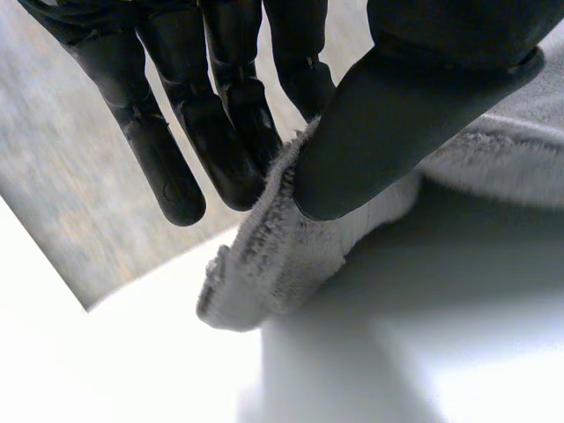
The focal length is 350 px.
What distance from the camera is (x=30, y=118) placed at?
53.0 cm

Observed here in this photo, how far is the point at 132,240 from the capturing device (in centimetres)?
59.4

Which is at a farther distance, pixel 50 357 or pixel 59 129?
pixel 59 129

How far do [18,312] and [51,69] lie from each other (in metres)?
0.358

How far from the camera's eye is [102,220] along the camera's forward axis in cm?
57.9

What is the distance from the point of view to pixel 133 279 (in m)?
0.608

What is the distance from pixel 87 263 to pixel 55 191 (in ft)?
0.422

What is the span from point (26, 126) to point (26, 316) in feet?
0.948

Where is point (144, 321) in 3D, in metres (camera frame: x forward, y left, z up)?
(0.410, 0.164, -0.127)

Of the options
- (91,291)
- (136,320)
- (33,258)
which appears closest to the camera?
(136,320)

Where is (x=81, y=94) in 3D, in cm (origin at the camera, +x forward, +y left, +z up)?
(53.7, 31.5, 18.8)

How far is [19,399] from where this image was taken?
37.7cm

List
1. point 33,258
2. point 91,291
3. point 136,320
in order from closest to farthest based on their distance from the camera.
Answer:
point 136,320
point 33,258
point 91,291

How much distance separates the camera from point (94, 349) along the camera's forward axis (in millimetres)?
407

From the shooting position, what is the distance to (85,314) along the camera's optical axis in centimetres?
57.3

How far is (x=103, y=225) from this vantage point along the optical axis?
1.902 ft

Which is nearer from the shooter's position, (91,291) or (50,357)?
(50,357)

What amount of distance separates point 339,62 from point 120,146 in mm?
400

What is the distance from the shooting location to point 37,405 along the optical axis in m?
0.345

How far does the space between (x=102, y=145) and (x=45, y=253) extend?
0.665 ft

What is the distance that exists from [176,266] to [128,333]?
0.169 meters

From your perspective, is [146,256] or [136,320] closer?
[136,320]

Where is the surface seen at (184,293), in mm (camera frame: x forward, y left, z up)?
(426, 121, -98)
